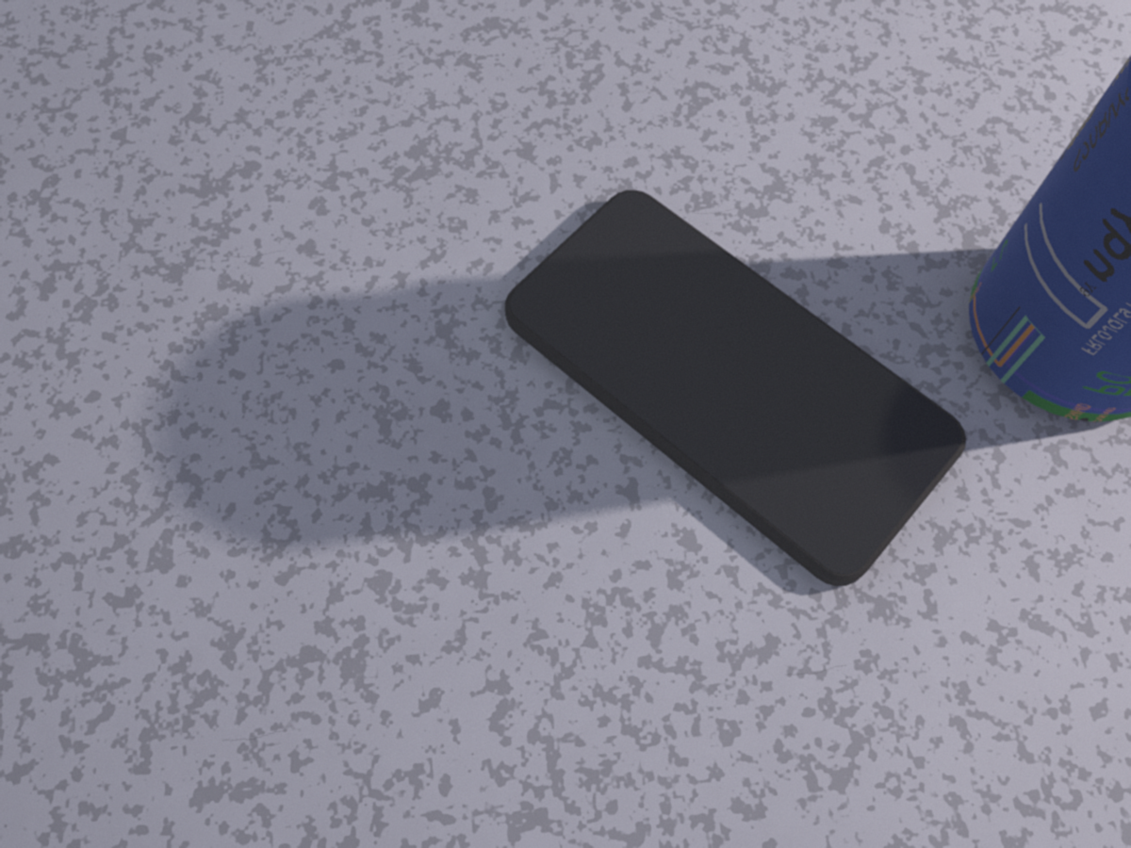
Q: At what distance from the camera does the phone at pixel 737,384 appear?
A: Roughly 33.2 cm.
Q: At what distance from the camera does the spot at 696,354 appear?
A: Roughly 33.6 cm.
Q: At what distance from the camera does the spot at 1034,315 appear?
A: Roughly 30.5 cm.
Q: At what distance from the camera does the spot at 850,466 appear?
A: Roughly 32.0 cm.
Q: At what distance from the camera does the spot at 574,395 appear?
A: Roughly 33.9 cm.
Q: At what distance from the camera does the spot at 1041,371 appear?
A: Roughly 31.7 cm.
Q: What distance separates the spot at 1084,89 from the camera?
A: I'd estimate 39.2 cm.
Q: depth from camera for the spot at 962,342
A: The camera is 34.8 cm from the spot at 962,342.
